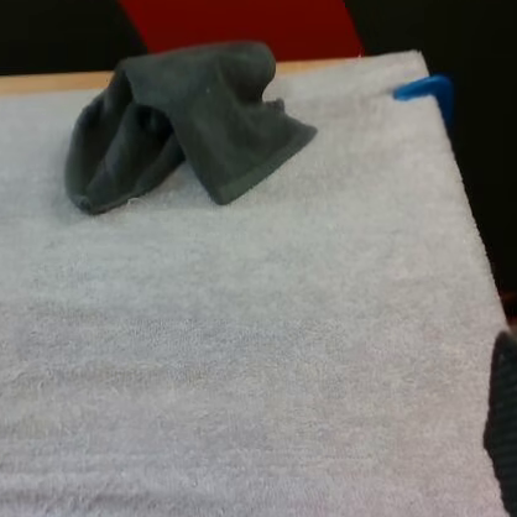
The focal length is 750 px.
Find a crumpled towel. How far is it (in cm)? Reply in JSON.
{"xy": [176, 128], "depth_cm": 61.6}
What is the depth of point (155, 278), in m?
0.556
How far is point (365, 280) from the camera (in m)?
0.534
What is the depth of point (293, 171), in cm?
63.7
